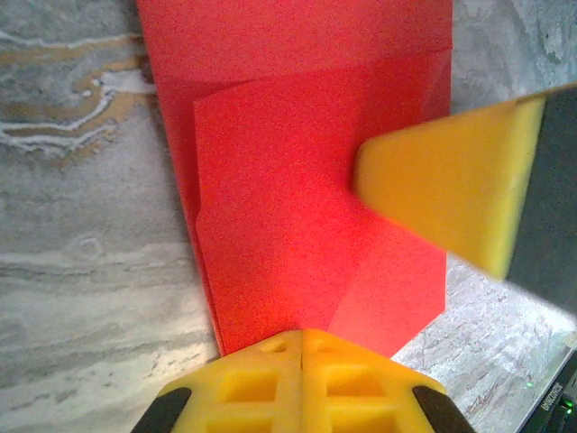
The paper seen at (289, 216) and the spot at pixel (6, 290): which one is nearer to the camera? the spot at pixel (6, 290)
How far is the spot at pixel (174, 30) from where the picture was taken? 2.3 in
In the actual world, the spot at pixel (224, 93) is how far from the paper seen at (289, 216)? 1.2 in
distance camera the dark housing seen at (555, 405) 12.8 in
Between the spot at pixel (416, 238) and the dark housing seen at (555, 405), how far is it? 13.2 in
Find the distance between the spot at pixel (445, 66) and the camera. 4.4 in
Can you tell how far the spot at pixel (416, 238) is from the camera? 4.6 in
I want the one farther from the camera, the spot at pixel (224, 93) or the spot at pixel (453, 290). the spot at pixel (453, 290)
